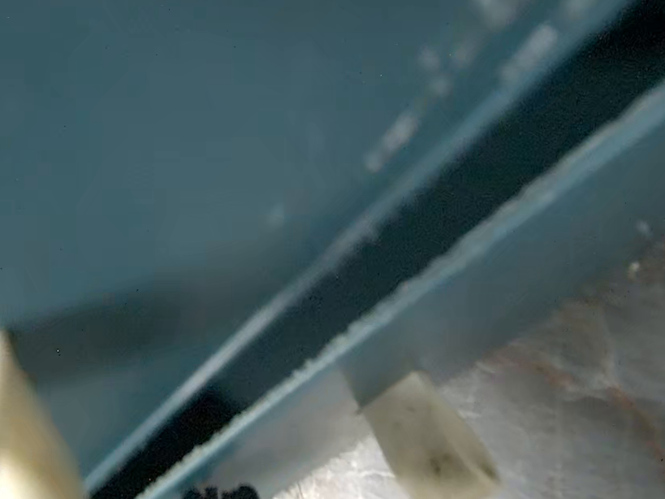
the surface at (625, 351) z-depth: 12.5 cm
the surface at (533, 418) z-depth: 13.2 cm
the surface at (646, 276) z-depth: 12.3 cm
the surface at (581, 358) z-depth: 12.8 cm
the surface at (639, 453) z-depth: 12.3 cm
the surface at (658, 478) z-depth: 12.2 cm
